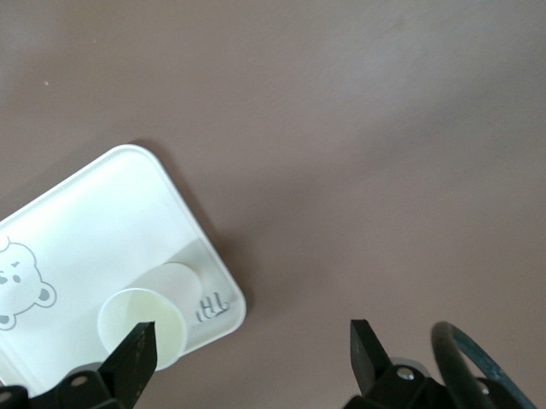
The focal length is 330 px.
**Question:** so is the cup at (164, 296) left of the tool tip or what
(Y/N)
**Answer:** Y.

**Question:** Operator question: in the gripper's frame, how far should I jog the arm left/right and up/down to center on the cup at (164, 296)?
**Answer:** Left by 0.079 m, then down by 0.027 m.

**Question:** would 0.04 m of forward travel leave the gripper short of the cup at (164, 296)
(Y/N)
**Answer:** Y.

